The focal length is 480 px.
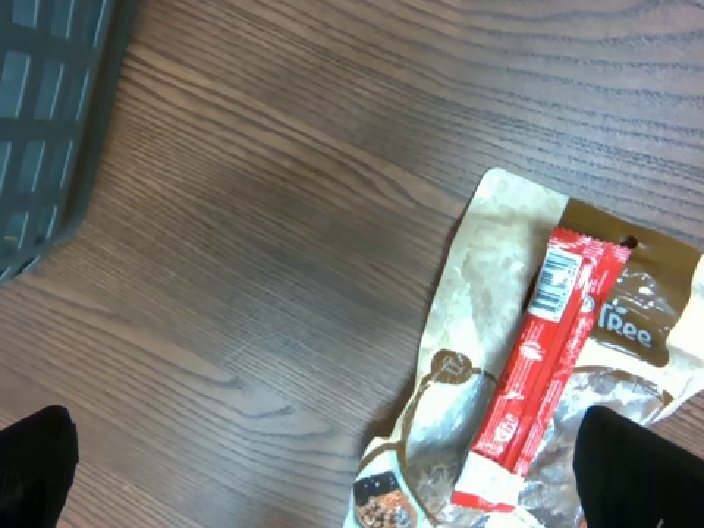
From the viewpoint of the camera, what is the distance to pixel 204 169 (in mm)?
276

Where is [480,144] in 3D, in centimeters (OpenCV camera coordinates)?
(6.6, -6.2, 25.4)

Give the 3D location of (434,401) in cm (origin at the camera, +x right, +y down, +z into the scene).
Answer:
(4.7, 7.9, 27.9)

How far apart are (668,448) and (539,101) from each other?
0.213m

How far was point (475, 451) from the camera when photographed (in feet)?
0.842

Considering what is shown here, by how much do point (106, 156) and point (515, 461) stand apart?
290 millimetres

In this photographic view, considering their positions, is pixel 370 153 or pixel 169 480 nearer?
pixel 370 153

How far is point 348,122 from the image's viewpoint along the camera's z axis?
0.260 metres

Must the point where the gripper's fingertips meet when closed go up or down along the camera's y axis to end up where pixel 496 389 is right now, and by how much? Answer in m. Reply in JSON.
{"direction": "down", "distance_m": 0.030}

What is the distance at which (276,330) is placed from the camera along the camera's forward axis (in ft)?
0.960

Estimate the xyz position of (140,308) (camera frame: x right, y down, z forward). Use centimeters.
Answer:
(-13.9, 2.9, 30.2)

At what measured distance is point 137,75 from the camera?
26.8 centimetres

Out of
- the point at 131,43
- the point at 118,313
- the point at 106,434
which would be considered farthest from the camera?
the point at 106,434

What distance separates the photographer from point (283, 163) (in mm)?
269

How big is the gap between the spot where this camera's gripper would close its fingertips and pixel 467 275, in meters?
0.178

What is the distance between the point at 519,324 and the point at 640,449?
18.4cm

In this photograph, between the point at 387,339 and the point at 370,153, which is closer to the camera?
the point at 370,153

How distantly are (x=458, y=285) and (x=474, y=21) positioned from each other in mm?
134

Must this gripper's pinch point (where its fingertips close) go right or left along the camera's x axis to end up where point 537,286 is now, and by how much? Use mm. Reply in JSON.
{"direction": "right", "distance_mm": 95}

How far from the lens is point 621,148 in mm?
247

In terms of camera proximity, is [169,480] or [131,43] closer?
[131,43]

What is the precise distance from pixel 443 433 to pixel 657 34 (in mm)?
231

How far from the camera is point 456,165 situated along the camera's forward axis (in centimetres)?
25.8

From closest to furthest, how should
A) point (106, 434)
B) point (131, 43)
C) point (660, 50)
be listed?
point (660, 50) < point (131, 43) < point (106, 434)

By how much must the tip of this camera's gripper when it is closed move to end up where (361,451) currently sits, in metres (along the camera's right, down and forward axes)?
(0.014, 0.085, 0.208)

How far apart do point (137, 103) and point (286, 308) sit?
0.495 feet

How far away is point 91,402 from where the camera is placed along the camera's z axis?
0.324 metres
